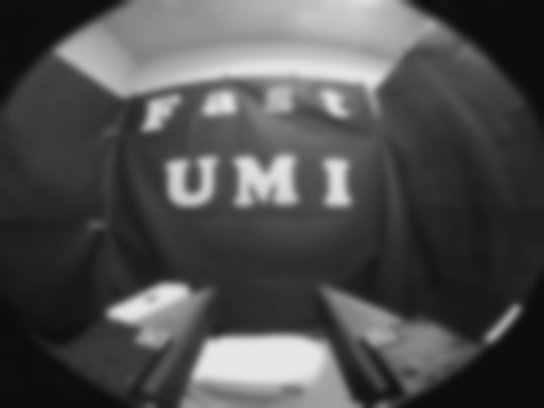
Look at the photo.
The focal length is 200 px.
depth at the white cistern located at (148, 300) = 513 mm.
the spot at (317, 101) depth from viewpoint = 1268 mm.
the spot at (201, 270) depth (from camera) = 999 mm.
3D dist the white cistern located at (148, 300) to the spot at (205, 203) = 665 mm.
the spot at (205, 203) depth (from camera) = 1054 mm.
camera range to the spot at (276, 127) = 1201 mm.
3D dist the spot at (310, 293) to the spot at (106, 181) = 1546 mm.
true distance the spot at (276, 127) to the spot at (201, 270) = 1099 mm.
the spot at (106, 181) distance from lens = 1012 mm.
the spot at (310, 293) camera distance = 1010 mm.
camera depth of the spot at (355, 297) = 1044 mm.
